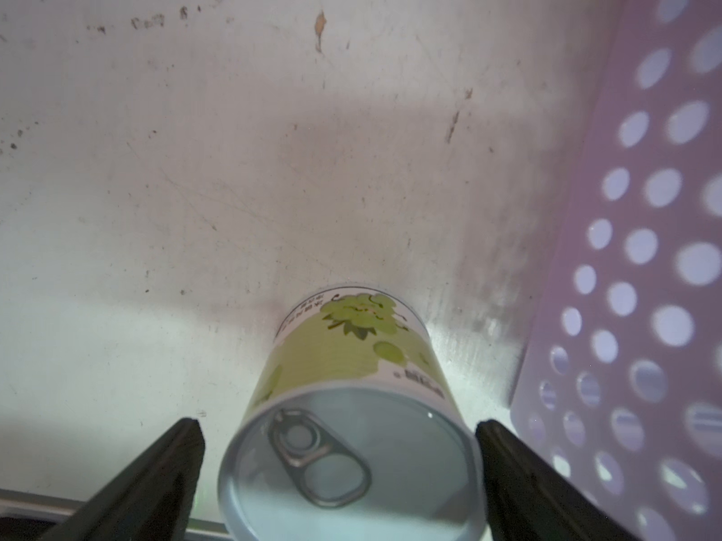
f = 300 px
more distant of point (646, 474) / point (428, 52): Point (428, 52).
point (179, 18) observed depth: 9.8 cm.
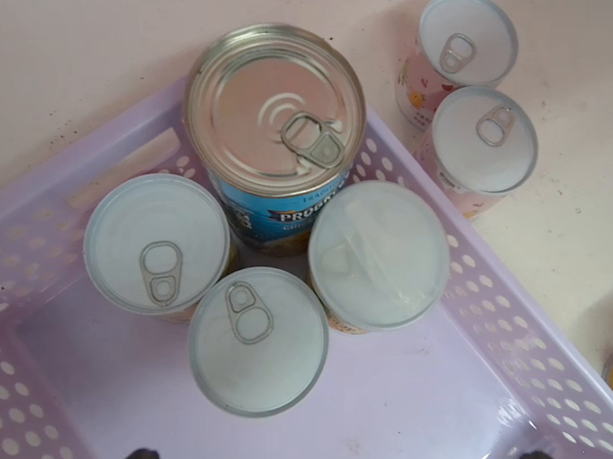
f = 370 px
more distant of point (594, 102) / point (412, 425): Point (594, 102).
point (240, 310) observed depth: 20.3 cm.
